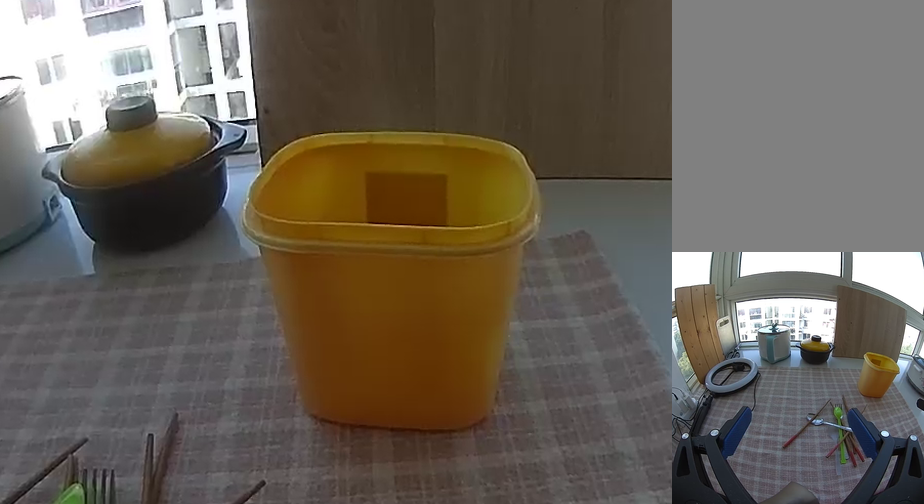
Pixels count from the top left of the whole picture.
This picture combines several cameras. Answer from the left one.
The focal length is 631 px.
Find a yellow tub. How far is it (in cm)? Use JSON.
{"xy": [392, 301], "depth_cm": 29.9}
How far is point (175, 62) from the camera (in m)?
0.663
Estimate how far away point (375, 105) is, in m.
0.578
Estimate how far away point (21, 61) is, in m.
0.632
